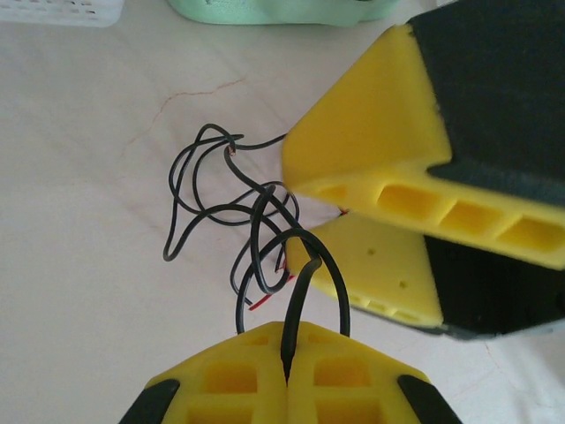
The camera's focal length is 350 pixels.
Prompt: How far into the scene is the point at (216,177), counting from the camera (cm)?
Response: Somewhere near 30.0 centimetres.

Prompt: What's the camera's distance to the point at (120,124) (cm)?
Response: Estimated at 28.4 centimetres.

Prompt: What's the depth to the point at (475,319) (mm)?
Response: Somewhere near 127 millimetres.

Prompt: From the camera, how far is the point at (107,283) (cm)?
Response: The camera is 26.3 centimetres from the point at (107,283).

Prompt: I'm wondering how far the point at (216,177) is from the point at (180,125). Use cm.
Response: Around 5.4 centimetres.

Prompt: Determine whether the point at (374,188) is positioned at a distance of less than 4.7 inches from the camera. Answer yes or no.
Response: Yes

